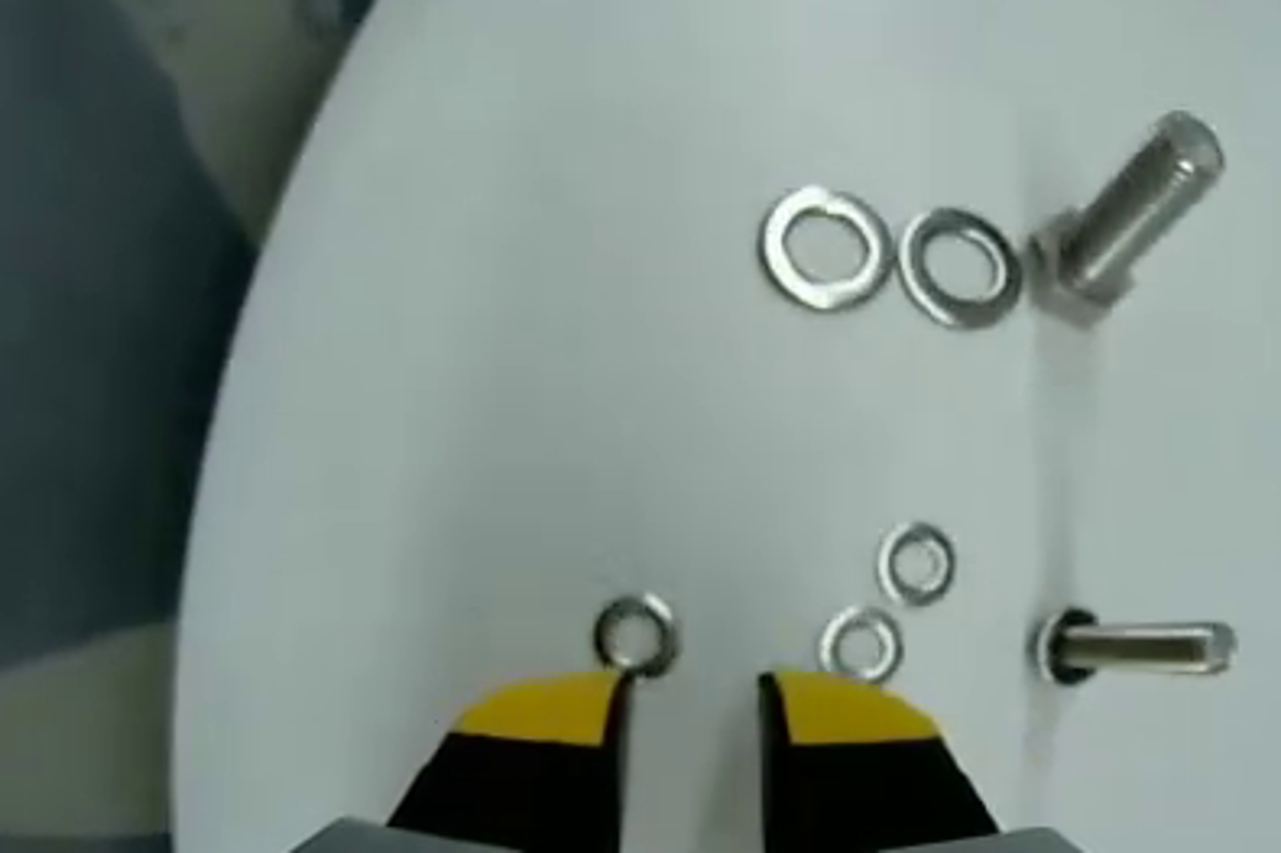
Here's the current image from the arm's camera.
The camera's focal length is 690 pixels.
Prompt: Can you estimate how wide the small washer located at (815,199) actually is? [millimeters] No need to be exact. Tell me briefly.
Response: 35 millimetres wide.

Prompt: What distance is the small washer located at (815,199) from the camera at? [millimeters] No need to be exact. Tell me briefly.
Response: Maybe 179 millimetres.

